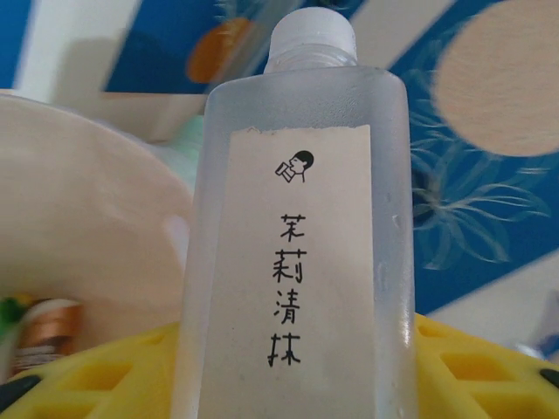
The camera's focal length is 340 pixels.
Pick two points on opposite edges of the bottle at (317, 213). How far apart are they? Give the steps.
Physical span ≈ 4.6 cm
Opposite edges: (195, 213), (410, 213)
Apparent span = 410 - 195 = 215 px
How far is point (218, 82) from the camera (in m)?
0.76
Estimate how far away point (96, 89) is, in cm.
55.6
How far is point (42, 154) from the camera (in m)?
0.29
